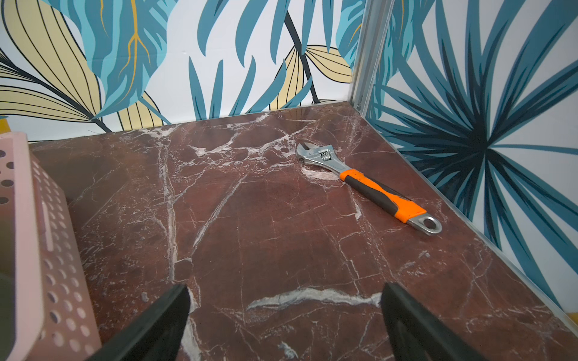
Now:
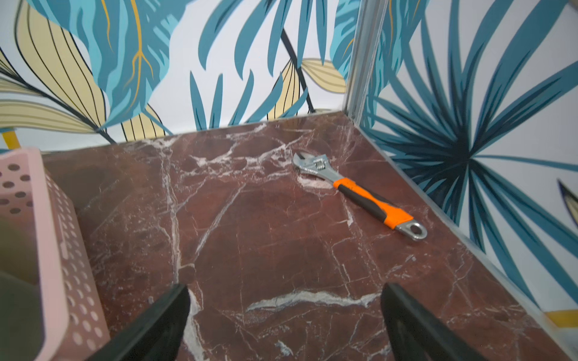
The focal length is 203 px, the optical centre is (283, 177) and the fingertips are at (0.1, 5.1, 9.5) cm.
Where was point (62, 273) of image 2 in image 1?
[42, 266]
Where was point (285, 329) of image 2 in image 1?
[289, 329]
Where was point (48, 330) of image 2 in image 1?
[19, 328]
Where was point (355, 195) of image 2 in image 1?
[363, 186]
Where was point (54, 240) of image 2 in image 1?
[35, 230]
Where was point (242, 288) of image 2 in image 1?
[243, 285]
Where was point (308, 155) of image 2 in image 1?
[313, 146]
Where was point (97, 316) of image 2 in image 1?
[84, 314]
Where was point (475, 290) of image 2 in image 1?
[495, 289]
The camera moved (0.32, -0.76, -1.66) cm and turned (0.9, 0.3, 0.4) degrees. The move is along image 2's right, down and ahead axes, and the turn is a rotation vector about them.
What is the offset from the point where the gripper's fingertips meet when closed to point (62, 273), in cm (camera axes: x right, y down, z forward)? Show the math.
Same point in image 1: (42, 266)
Lens distortion: small
With the camera's turn undone = (42, 266) rotated by (-0.9, -0.3, -0.4) degrees = (38, 272)
Shift in x = 38 − 62 = -24 px
Pixels from centre = 38 − 283 = -245 px
Depth = (focal length × move right − pixels from centre × move ahead) / shift = (203 × 0.32 − (-245) × (-1.66)) / (-24) = (64.96 − 406.7) / (-24) = -341.74 / (-24) = 14.2 cm
Right of the camera ≈ -15.5 cm
Down from the camera ≈ 6.3 cm
From the fingertips = (right, down, depth) − fingertips = (-15.5, 6.3, 14.2) − (0.1, 5.1, 9.5) = (-15.6, 1.2, 4.7) cm
Between the fingers? no
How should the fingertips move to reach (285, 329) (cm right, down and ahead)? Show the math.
Same point in image 1: (289, 329)
Lens distortion: small
With the camera's turn undone = (289, 329) rotated by (-0.9, -0.3, -0.4) degrees = (289, 334)
Shift in y = 334 − 329 = 5 px, too small to triangulate
Depth ≈ 18.3 cm
Right of the camera ≈ 0.2 cm
Down from the camera ≈ 12.8 cm
From the fingertips = (right, down, depth) − fingertips = (0.2, 12.8, 18.3) − (0.1, 5.1, 9.5) = (0.1, 7.7, 8.8) cm
Between the fingers? no
